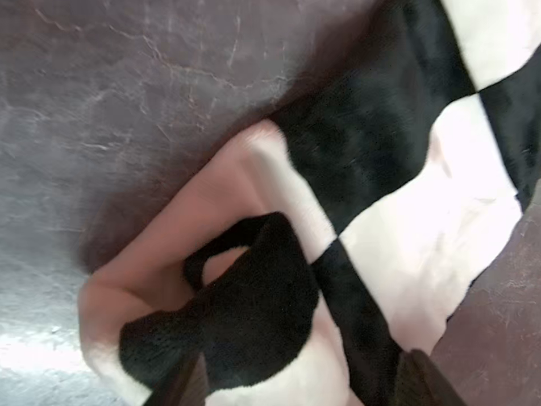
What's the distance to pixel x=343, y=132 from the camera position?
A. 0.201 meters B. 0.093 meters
A

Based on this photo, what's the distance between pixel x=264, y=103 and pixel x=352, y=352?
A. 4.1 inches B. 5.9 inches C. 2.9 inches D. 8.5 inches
B

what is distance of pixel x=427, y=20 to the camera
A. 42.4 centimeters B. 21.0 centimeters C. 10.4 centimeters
B

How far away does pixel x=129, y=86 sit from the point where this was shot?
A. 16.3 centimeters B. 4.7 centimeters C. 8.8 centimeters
A

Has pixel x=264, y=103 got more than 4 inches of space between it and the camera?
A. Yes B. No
A

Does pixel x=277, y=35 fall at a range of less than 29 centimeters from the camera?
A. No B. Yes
B

